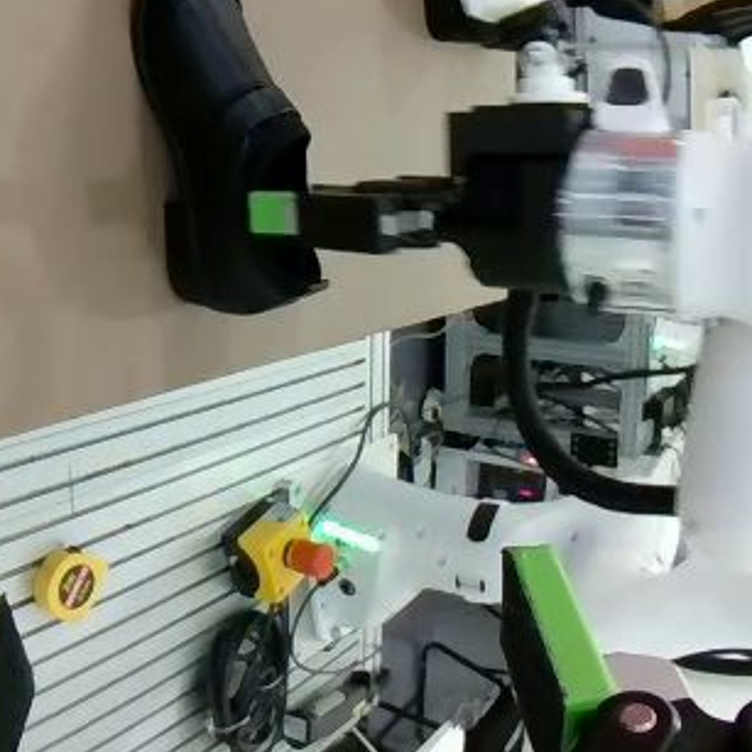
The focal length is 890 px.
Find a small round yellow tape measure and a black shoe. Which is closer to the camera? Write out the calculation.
Small round yellow tape measure: at (67, 581), depth ≈ 72.4 cm
Black shoe: at (236, 135), depth ≈ 52.8 cm
Comparison: 52.8 < 72.4
Closer: black shoe
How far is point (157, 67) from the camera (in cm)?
54.6
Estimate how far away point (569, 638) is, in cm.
12.8
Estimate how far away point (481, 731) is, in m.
2.848
